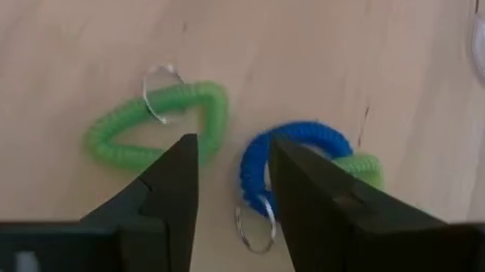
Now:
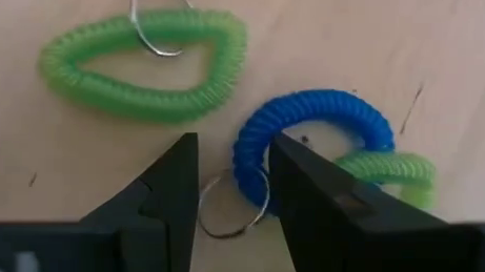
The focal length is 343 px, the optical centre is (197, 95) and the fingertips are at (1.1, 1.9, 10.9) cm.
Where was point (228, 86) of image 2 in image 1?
[222, 134]
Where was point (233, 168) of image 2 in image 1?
[242, 194]
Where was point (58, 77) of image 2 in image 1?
[98, 153]
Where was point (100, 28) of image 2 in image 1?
[122, 111]
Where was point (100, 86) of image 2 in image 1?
[130, 154]
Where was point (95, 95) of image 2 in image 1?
[128, 162]
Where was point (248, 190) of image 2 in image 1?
[257, 206]
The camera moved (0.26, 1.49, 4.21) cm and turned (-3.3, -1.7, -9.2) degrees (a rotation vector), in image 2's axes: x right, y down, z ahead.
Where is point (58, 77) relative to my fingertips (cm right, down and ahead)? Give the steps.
In image 1: (98, 153)
Lens distortion: small
Without the rotation = (98, 153) rotated by (3.3, 1.7, 9.2) degrees = (103, 117)
Parallax in x = 103 - 58 = 45 px
Pixels from centre = 103 - 197 = -94 px
Depth = (focal length · move right - pixels from centre · move ahead) / parallax = (343 · 0.26 - (-94) · 4.21) / 45 = (89.18 - (-395.74)) / 45 = 484.92 / 45 = 10.8 cm
Right of the camera = (x - centre x) · depth / focal length = (58 - 197) · 10.8 / 343 = -4.4 cm
Down from the camera = (y - centre y) · depth / focal length = (77 - 95) · 10.8 / 343 = -0.6 cm
Offset = (right, down, depth) - fingertips = (-4.4, -0.6, 10.8) - (1.1, 1.9, 10.9) = (-5.5, -2.5, -0.1) cm
Between the fingers? no
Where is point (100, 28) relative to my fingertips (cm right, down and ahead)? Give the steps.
In image 1: (122, 111)
Lens distortion: small
Without the rotation = (122, 111) rotated by (3.3, 1.7, 9.2) degrees = (133, 80)
Parallax in y = 80 - 28 = 52 px
Pixels from centre = 80 - 95 = -15 px
Depth = (focal length · move down - pixels from centre · move ahead) / parallax = (343 · 1.49 - (-15) · 4.21) / 52 = (511.07 - (-63.15)) / 52 = 574.22 / 52 = 11.0 cm
Right of the camera = (x - centre x) · depth / focal length = (100 - 197) · 11.0 / 343 = -3.1 cm
Down from the camera = (y - centre y) · depth / focal length = (28 - 95) · 11.0 / 343 = -2.1 cm
Offset = (right, down, depth) - fingertips = (-3.1, -2.1, 11.0) - (1.1, 1.9, 10.9) = (-4.2, -4.0, 0.1) cm
Between the fingers? no
